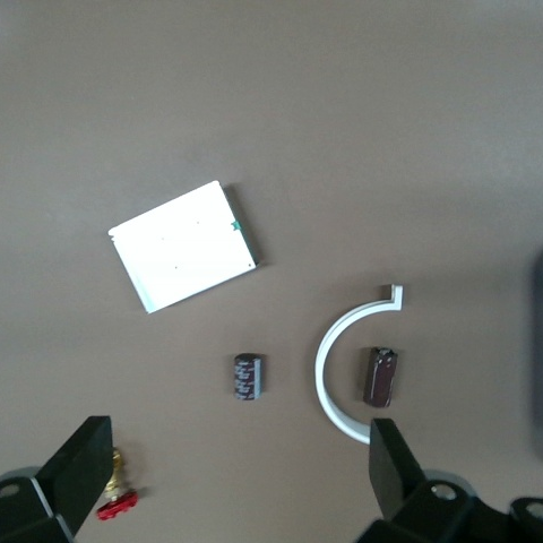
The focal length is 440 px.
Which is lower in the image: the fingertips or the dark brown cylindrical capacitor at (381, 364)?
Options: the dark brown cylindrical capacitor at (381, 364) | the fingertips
the fingertips
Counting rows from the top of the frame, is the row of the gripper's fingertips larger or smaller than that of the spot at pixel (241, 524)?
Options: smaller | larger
smaller
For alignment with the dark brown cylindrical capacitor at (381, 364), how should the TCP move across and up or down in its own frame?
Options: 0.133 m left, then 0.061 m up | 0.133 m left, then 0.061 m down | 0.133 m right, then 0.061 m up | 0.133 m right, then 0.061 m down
0.133 m right, then 0.061 m down
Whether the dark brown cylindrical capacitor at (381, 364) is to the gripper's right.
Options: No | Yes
Yes
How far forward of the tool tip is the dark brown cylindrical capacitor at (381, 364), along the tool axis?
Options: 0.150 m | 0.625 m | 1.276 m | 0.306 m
0.306 m
